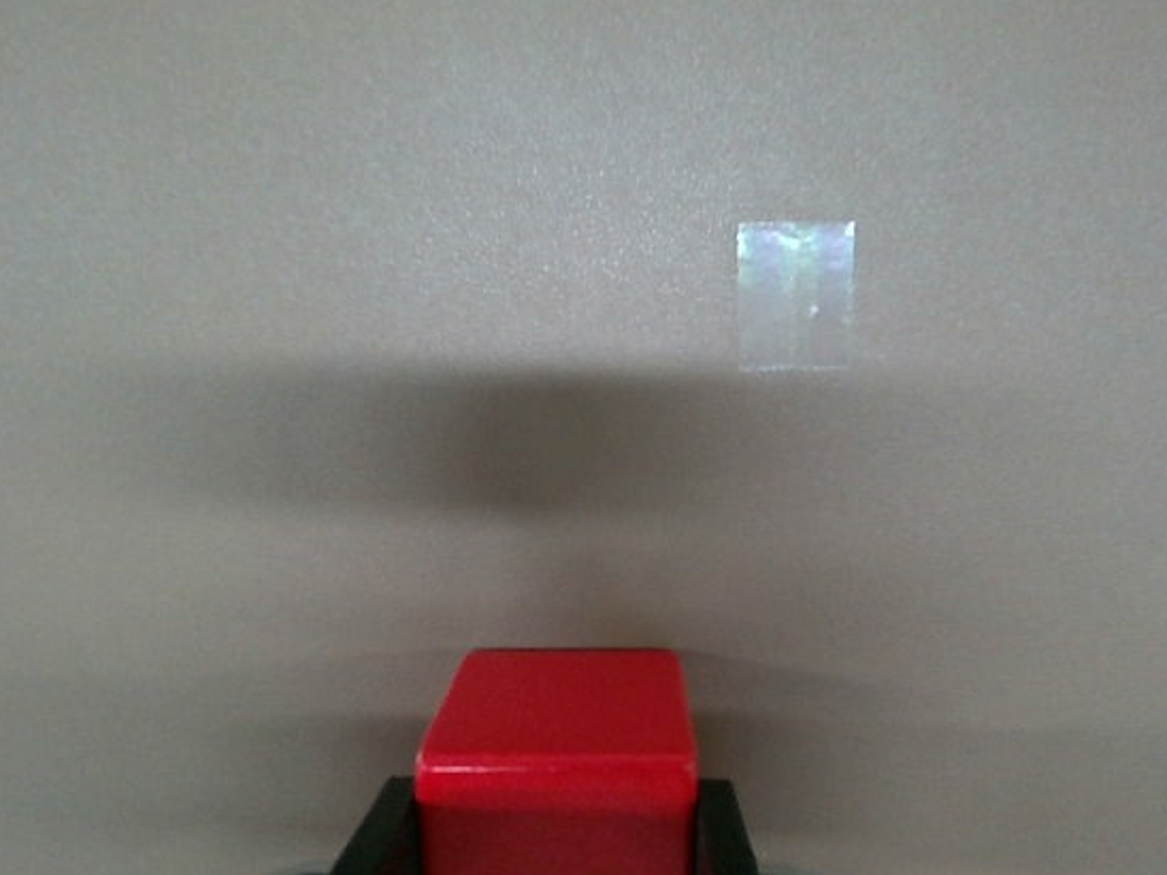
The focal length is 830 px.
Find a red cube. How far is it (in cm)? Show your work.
Pixel: (554, 814)
Opposite edges: (420, 821), (695, 821)
Apparent span = 695 - 420 = 275 px
Actual span ~ 4.8 cm
Distance = focal length * actual span / apparent span = 830 * 4.8 / 275 = 14.5 cm
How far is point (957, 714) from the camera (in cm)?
18.3
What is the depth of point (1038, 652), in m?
0.18
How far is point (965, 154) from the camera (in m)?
0.16
